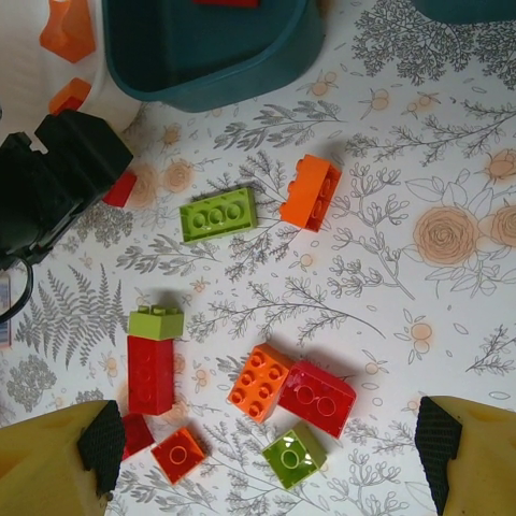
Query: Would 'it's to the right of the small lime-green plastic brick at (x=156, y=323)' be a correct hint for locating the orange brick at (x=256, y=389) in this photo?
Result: Yes
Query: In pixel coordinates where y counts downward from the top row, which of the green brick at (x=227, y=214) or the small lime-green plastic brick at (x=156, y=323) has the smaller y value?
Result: The green brick
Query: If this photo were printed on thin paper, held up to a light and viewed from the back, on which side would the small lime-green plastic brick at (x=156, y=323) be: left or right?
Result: Right
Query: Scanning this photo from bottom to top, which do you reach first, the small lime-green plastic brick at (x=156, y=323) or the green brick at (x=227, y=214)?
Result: The small lime-green plastic brick
